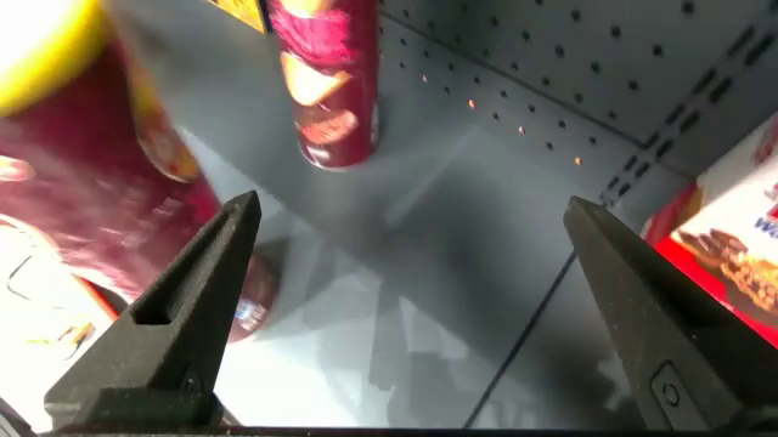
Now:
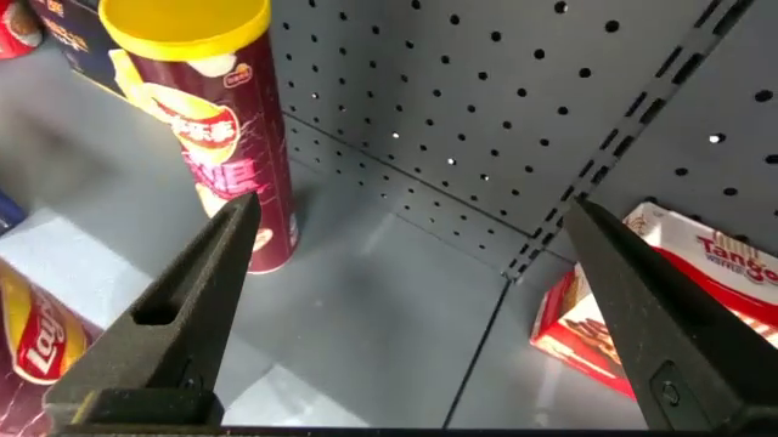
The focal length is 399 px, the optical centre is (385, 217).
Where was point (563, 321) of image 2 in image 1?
[677, 235]
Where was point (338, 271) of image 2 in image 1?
[418, 174]
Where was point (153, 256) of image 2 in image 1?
[238, 145]
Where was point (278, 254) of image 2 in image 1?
[358, 148]
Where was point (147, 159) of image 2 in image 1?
[235, 59]
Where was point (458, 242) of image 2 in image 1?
[551, 158]
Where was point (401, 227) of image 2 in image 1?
[486, 141]
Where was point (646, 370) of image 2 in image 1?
on the gripper
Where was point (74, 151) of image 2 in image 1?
[170, 49]
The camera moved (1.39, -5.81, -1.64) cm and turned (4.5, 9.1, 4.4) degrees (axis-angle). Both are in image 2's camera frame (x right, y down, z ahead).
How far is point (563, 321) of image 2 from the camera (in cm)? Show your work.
Same point in image 1: (677, 235)
Lens distortion: small
With the camera's turn undone = (677, 235) rotated by (-4.5, -9.1, -4.4) degrees = (592, 245)
Disparity in y = 245 - 321 = -76 px
Pixels from centre = 245 - 217 = 28 px
Depth = (focal length · move down - pixels from centre · move ahead) / disparity = (399 · (-5.81) - 28 · (-1.64)) / (-76) = (-2318.19 - (-45.92)) / (-76) = -2272.27 / (-76) = 29.9 cm
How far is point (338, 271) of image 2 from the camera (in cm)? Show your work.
Same point in image 1: (418, 174)
Lens distortion: small
With the camera's turn undone = (418, 174) rotated by (-4.5, -9.1, -4.4) degrees = (352, 206)
Disparity in y = 206 - 271 = -65 px
Pixels from centre = 206 - 217 = -11 px
Depth = (focal length · move down - pixels from centre · move ahead) / disparity = (399 · (-5.81) - (-11) · (-1.64)) / (-65) = (-2318.19 - 18.04) / (-65) = -2336.23 / (-65) = 35.9 cm
